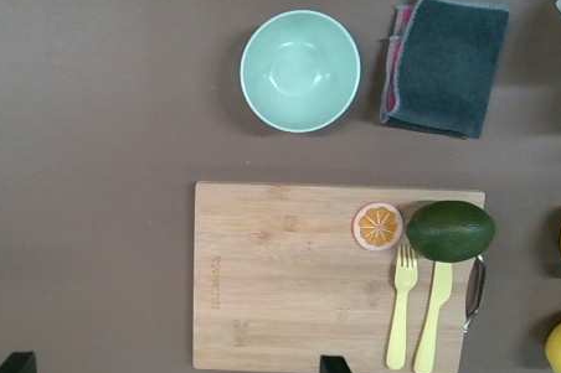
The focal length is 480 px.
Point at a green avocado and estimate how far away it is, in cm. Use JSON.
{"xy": [451, 229], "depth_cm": 49.0}
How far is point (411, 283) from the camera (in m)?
0.555
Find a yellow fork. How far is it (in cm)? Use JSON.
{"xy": [401, 304], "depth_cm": 56.7}
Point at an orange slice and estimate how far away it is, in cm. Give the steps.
Pixel: (377, 224)
Edges: (377, 202), (377, 250)
Size in pixels = 250 - 202 = 48 px
Real size ~ 5.7 cm
Depth = focal length * real size / size in pixels = 480 * 5.7 / 48 = 57.0 cm
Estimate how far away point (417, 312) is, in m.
0.571
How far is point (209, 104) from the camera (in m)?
0.544
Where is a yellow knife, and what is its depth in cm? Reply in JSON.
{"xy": [433, 319], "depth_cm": 56.9}
